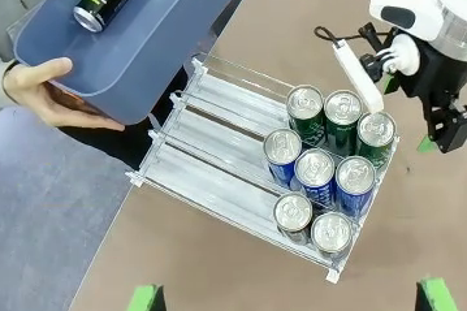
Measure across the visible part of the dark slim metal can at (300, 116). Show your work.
True span ≈ 4.7 cm
Endpoints: (288, 117), (323, 115)
Span in the image = √((323 − 288)² + (117 − 115)²) = 35 px
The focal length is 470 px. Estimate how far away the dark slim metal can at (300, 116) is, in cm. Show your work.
Depth = focal length × true span / span in the image = 470 × 4.7 / 35 = 63.1 cm
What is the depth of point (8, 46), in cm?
60.1
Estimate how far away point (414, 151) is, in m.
0.74
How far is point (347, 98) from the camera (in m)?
0.63
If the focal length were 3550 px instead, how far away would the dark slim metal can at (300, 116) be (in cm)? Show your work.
Depth = focal length × true span / span in the image = 3550 × 4.7 / 35 = 476.7 cm
